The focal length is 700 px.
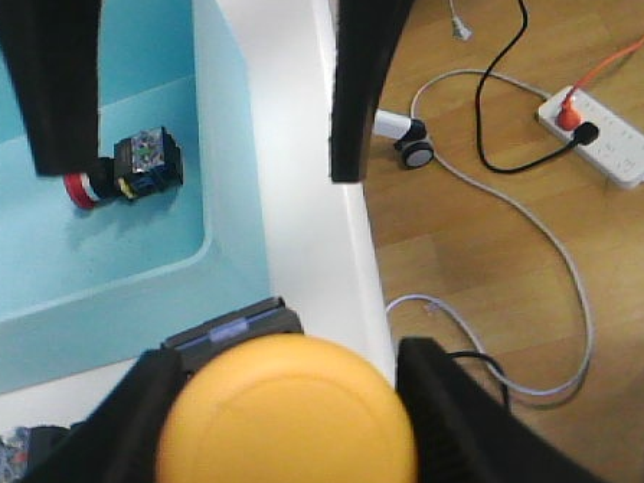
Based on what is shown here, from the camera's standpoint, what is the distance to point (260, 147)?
474mm

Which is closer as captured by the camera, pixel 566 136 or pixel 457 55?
pixel 566 136

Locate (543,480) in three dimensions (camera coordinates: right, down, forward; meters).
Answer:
(0.023, 0.025, 0.076)

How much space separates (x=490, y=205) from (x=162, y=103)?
81.2cm

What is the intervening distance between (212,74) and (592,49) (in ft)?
3.551

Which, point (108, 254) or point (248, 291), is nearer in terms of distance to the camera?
point (248, 291)

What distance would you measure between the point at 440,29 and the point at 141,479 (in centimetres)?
143.5

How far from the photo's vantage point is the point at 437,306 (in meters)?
1.181

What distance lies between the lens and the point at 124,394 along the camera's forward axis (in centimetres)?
9.6

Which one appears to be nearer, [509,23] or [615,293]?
[615,293]

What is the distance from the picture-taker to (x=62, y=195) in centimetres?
51.5

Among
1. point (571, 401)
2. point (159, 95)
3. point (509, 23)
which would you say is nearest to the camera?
point (159, 95)

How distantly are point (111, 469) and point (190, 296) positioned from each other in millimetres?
287

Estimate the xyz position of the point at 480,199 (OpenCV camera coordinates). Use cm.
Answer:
(27.6, -7.3, 123.7)

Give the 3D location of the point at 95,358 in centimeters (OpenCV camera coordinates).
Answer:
(-13.7, 7.0, 42.8)

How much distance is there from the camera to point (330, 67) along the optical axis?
48.8cm

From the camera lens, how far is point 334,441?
91 mm

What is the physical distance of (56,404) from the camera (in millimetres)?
446

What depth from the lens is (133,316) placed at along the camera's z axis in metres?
0.375

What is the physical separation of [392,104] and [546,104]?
0.292m

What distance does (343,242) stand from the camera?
422 mm

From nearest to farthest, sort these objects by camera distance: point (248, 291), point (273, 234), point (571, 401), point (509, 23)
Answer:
point (248, 291), point (273, 234), point (571, 401), point (509, 23)

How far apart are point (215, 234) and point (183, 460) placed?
0.797 feet
